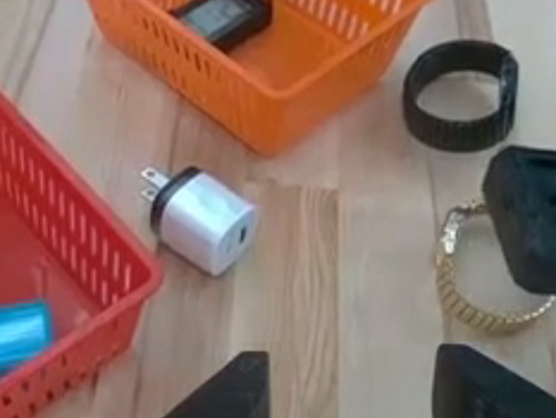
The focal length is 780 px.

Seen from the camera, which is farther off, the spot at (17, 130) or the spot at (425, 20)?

My answer is the spot at (425, 20).

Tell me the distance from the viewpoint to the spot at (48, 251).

It's 32.4cm away.

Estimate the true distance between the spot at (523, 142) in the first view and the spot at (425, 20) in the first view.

About 9.8cm, straight-line.

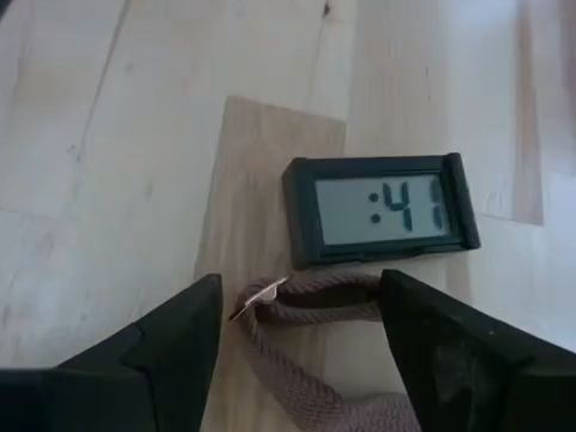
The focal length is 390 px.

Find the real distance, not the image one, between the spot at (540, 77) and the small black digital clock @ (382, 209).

Straight line: 11.4cm.

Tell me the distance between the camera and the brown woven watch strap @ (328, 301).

Roughly 12.4cm from the viewpoint.

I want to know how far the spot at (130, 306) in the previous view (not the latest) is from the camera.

The camera is 25.1cm from the spot at (130, 306) in the previous view (not the latest).

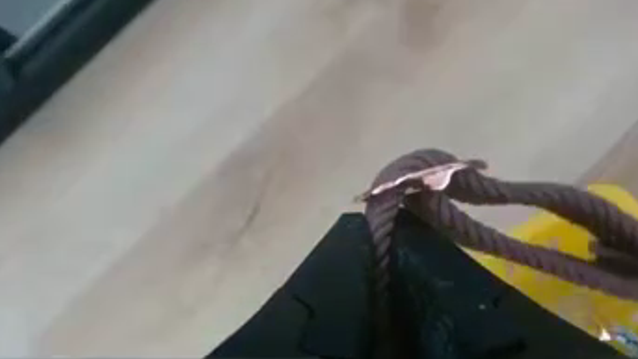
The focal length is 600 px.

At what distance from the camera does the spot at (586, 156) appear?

Roughly 21.5cm.

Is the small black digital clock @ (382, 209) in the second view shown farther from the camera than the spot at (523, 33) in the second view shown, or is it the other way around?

The spot at (523, 33) in the second view shown is more distant.

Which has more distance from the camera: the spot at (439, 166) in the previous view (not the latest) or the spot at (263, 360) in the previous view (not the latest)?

The spot at (439, 166) in the previous view (not the latest), by depth.

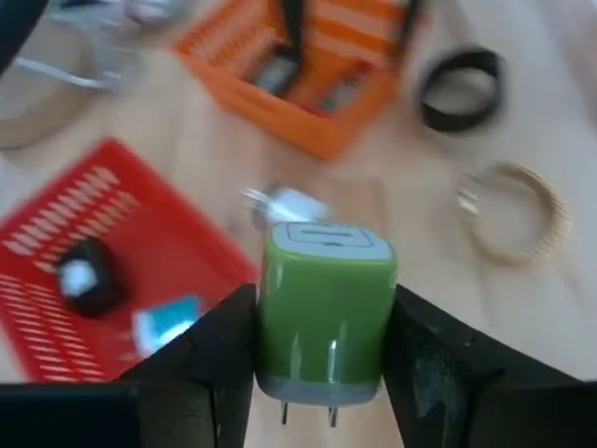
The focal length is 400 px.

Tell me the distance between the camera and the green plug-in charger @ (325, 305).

8.3cm.

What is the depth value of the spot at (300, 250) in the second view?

Around 12.4cm.

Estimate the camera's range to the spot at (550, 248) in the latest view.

The spot at (550, 248) in the latest view sits about 22.9cm away.

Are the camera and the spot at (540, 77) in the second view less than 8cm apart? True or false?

False

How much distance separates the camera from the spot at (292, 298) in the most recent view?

Roughly 8.3cm from the viewpoint.

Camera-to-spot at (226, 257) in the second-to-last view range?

That's 24.9cm.

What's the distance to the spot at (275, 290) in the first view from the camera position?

I'd say 32.5cm.

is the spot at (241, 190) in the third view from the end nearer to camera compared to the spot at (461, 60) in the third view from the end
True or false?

True

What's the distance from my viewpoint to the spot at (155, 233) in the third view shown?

Looks like 26.3cm.

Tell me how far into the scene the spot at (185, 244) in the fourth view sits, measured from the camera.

Looks like 26.6cm.

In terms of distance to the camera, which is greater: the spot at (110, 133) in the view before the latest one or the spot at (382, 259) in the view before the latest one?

The spot at (110, 133) in the view before the latest one sits farther back.

